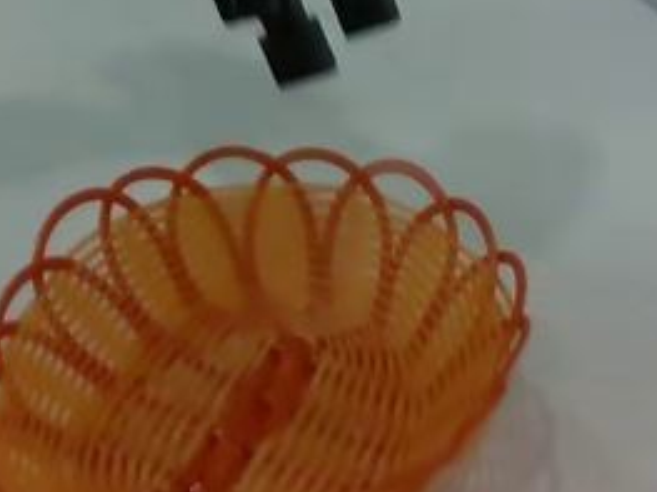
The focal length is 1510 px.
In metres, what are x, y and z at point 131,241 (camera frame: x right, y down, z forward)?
(-0.062, -0.001, 0.474)

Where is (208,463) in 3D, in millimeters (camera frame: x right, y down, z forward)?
(-33, 60, 423)

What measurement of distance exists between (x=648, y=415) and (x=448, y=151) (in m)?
0.175

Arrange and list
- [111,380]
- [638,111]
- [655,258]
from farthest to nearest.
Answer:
[638,111] > [655,258] > [111,380]

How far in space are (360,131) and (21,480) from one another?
0.289m

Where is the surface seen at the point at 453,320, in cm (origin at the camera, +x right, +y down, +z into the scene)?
(3.8, 2.3, 46.5)

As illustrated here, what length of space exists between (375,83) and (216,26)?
3.52 inches

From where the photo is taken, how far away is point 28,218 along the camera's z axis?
1.828 feet

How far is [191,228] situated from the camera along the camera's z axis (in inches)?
18.80

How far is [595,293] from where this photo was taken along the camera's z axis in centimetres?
55.7

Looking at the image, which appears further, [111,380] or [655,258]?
[655,258]

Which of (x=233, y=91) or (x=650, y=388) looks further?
(x=233, y=91)

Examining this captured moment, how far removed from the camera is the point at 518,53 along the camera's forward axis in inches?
28.76

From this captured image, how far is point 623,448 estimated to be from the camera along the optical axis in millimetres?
483

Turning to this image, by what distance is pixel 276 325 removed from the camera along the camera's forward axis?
0.473 m

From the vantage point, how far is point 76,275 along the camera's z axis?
0.459 meters

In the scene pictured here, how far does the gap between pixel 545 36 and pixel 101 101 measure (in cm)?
23.6

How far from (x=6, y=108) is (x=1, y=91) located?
0.64 inches

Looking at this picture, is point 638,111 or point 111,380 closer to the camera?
point 111,380

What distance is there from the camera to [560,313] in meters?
0.544

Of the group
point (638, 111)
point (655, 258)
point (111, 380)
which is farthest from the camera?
point (638, 111)

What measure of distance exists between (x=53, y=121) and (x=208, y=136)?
2.57 inches

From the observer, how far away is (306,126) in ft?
2.112
